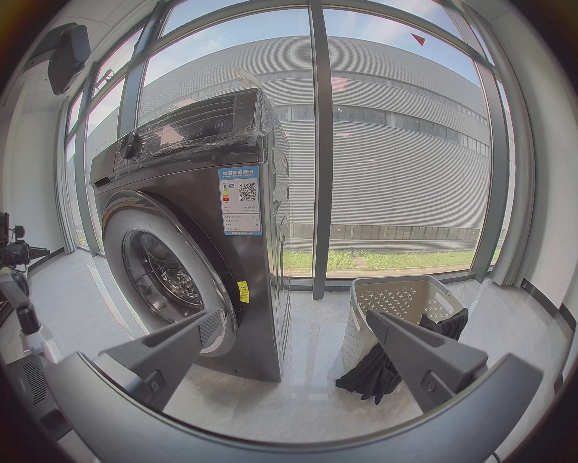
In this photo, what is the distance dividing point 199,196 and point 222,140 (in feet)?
0.316

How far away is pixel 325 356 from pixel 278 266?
19.86 inches

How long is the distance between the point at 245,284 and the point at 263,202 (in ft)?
0.508

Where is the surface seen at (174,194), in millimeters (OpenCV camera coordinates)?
(-201, -65, 233)

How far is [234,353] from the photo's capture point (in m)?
0.371

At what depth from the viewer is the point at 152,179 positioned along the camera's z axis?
8.89 inches

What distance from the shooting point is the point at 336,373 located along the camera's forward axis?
448 mm

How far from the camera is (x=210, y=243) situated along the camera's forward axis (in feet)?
0.826

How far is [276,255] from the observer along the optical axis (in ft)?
1.044

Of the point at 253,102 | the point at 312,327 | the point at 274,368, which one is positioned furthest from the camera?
the point at 312,327

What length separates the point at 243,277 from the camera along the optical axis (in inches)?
10.73

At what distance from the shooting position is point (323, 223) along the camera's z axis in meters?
0.731

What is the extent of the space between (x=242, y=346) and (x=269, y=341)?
87 millimetres

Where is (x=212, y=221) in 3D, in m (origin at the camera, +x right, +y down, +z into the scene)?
(-0.127, -0.017, 0.242)

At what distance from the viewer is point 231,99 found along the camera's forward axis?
181 mm

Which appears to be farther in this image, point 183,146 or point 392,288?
point 392,288

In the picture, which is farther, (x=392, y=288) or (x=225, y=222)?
(x=392, y=288)

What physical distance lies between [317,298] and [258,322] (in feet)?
2.071

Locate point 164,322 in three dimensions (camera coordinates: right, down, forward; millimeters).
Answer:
(-368, 268, 344)

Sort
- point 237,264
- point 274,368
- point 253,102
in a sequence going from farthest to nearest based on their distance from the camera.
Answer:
1. point 274,368
2. point 237,264
3. point 253,102

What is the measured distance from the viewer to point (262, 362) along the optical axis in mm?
373

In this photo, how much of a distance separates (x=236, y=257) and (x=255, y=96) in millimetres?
254
